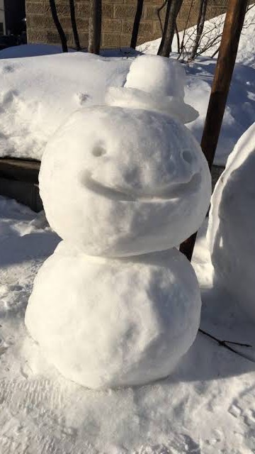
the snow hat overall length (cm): 33
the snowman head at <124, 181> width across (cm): 58
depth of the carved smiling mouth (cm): 227
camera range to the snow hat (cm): 240
